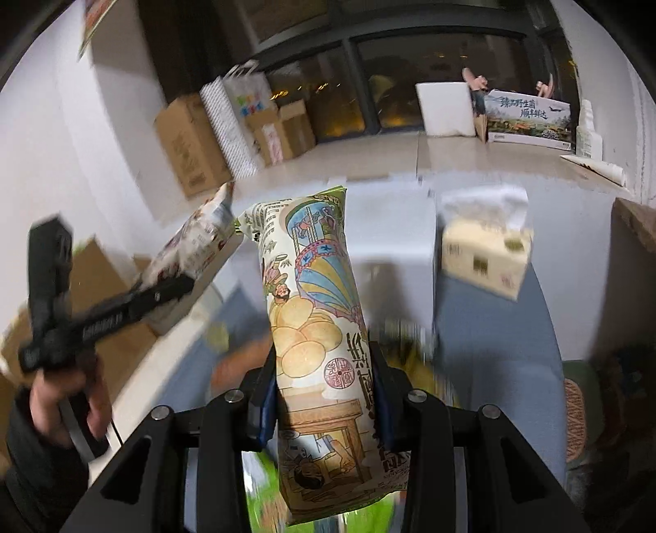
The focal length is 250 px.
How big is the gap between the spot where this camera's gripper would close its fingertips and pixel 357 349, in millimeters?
38

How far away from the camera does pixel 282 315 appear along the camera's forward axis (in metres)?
0.10

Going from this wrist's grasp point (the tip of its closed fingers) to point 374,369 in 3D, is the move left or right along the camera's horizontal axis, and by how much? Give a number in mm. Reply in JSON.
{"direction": "right", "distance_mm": 19}

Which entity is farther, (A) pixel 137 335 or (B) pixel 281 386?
(A) pixel 137 335

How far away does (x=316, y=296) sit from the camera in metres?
0.10

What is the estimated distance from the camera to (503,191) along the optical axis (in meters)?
0.25

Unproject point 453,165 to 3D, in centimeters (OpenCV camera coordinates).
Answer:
(25.3, -23.0, 40.4)

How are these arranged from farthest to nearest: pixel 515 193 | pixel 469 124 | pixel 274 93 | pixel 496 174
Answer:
1. pixel 274 93
2. pixel 469 124
3. pixel 496 174
4. pixel 515 193

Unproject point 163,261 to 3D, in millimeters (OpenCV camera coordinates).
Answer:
(-137, -19, 184)

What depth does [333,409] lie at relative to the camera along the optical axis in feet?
0.26

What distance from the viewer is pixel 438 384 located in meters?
0.19

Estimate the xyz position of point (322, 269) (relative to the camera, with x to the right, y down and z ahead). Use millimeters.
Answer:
(-1, -6, 109)

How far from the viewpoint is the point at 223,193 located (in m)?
0.17

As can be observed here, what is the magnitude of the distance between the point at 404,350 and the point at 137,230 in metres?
1.17

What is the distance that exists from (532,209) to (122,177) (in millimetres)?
1277

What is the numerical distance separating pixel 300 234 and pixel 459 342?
0.26m

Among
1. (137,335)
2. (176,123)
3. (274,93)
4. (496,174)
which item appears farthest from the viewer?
(274,93)

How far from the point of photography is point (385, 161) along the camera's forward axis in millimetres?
508

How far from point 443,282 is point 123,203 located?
1212 millimetres

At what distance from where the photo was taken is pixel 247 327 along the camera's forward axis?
0.41m

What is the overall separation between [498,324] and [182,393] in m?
0.48

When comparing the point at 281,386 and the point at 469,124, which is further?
the point at 469,124

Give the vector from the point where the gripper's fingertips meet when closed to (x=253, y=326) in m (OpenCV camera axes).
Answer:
(-0.118, 0.036, 0.277)

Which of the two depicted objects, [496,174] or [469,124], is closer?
[496,174]

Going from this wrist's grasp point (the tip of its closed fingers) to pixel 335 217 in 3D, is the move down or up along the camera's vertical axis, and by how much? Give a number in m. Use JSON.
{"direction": "up", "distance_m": 0.072}

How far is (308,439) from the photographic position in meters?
0.07

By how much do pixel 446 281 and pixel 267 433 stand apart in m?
0.36
